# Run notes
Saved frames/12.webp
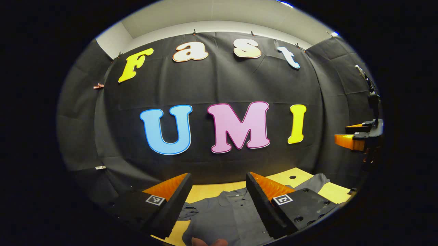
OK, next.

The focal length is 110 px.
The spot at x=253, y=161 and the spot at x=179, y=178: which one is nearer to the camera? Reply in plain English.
It's the spot at x=179, y=178.

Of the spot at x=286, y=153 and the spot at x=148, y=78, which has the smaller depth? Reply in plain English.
The spot at x=148, y=78 is nearer.

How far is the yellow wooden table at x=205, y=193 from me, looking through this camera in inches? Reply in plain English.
23.2 in.

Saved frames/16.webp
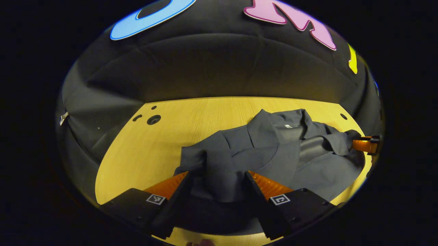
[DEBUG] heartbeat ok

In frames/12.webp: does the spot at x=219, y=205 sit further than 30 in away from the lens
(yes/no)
no

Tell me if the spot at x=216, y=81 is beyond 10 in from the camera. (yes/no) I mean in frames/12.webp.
yes

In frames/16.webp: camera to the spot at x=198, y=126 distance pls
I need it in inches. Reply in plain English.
The spot at x=198, y=126 sits about 11.0 in away.

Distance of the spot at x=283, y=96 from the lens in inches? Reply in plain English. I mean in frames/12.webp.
The spot at x=283, y=96 sits about 23.3 in away.

